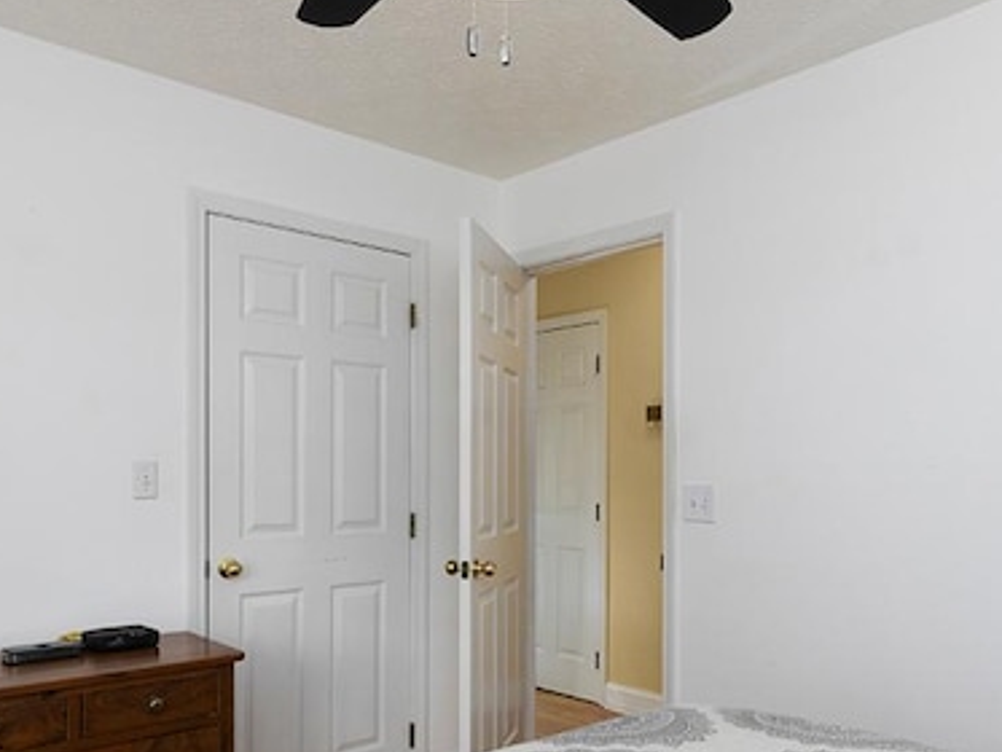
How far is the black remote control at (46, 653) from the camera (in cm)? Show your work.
Edges: (0, 658), (82, 646)
Actual span parallel to the image plane ≈ 21.1 cm
Span in pixels = √((82 - 0)² + (658 - 646)²) = 83 px
Focal length ≈ 860 px
Distance = focal length · actual span / span in pixels = 860 · 21.1 / 83 = 218.6 cm
